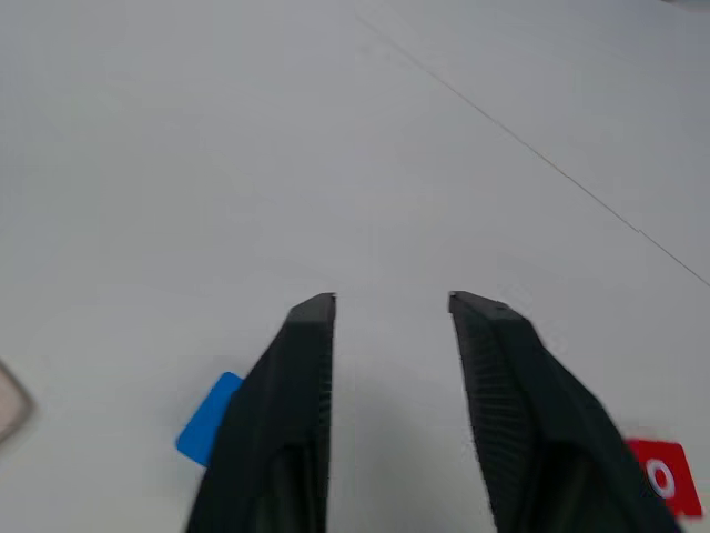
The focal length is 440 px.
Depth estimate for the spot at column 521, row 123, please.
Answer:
~11.9 in
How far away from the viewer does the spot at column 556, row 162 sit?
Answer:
~11.6 in
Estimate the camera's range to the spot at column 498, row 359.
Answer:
~2.8 in
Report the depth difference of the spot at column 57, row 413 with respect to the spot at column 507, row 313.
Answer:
~2.9 in
